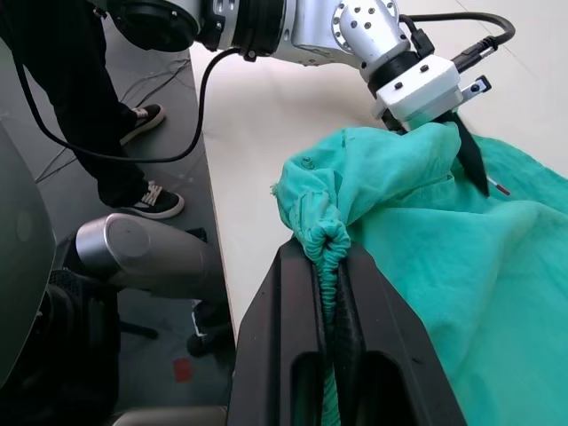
1. depth of the surface at <190, 341>
(Unit: inches) Tell me briefly.
I'd estimate 36.8 inches.
2. If you measured from the camera, would the surface at <173, 256> or the surface at <336, 51> be closer? Tell me briefly.
That's the surface at <336, 51>.
3. what depth is the surface at <303, 101> at
(Unit: inches) Tell me briefly.
The depth is 14.2 inches.
